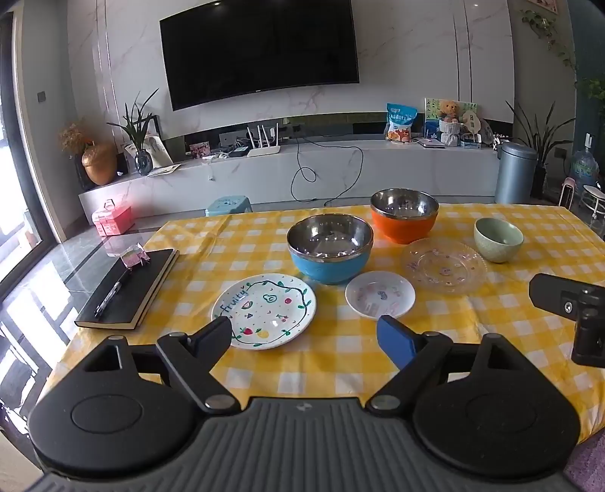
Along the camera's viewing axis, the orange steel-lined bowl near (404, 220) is 0.451 m out.
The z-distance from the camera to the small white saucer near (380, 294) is 0.400 m.
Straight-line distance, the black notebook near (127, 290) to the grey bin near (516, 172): 1.894 m.
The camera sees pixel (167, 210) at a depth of 1.835 m.
